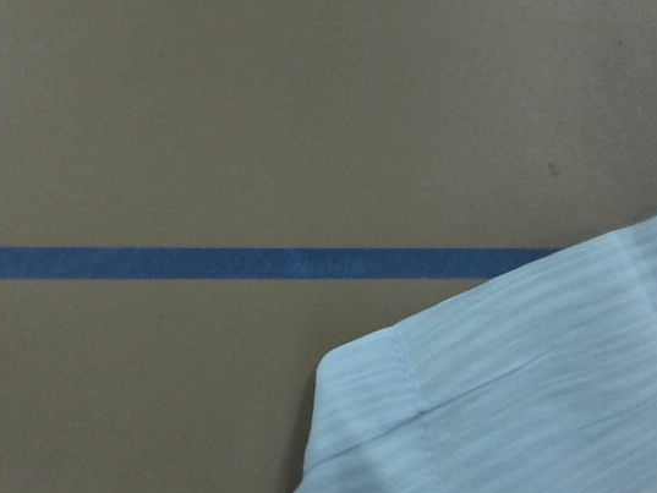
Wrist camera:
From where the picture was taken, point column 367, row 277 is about 0.18 metres away.
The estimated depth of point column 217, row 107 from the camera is 0.19 metres.
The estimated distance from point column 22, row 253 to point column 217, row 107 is 0.08 metres.
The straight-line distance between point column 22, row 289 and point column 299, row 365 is 0.09 metres.
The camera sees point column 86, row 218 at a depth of 0.18 metres.
